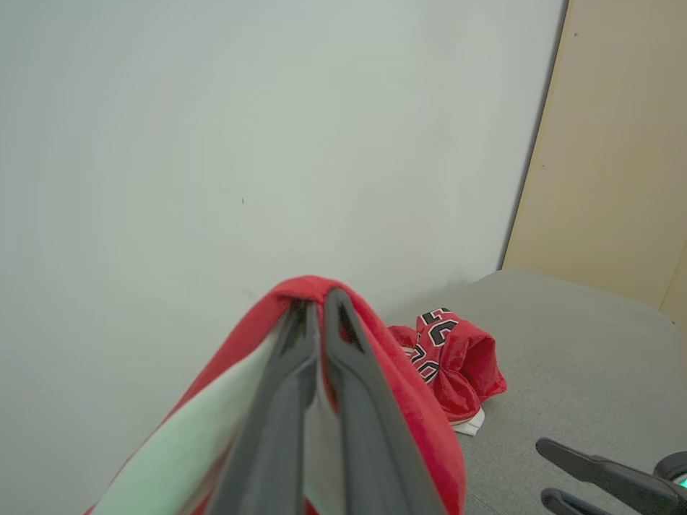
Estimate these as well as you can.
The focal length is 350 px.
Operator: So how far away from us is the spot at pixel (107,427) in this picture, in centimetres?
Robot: Maybe 46.4 centimetres.
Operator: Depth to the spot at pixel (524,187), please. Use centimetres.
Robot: About 148.3 centimetres from the camera.
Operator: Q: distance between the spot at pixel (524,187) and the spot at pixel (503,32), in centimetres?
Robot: ~60.9 centimetres
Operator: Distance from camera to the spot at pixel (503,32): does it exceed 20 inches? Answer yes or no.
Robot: Yes
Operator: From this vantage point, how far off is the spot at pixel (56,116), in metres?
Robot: I'd estimate 0.350 metres.
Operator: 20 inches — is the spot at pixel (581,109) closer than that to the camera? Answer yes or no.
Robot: No
